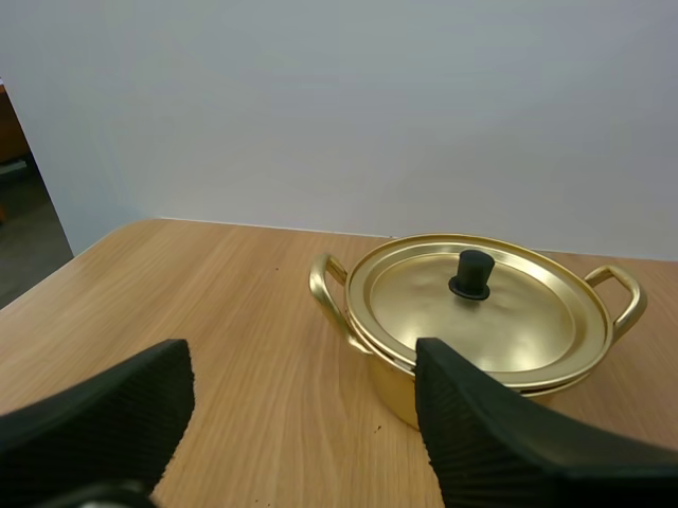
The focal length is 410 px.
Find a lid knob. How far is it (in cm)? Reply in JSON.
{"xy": [469, 283], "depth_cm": 26.2}
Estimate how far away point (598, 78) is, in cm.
39.0
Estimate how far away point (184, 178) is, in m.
0.502
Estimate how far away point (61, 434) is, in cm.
6.9
